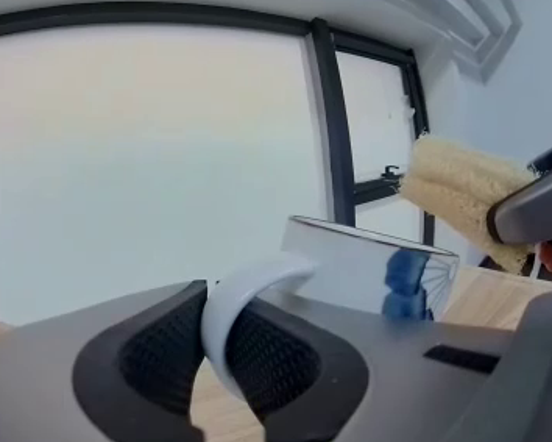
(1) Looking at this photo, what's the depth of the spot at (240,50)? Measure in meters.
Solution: 0.849 meters
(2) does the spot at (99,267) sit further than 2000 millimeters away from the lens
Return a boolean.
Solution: False
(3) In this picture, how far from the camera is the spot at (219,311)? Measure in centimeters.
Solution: 9.0 centimeters
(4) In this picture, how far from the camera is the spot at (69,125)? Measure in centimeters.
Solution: 56.0 centimeters
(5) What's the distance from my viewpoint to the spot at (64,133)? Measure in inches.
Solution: 21.9 inches
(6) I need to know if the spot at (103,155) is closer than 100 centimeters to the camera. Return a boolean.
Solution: True
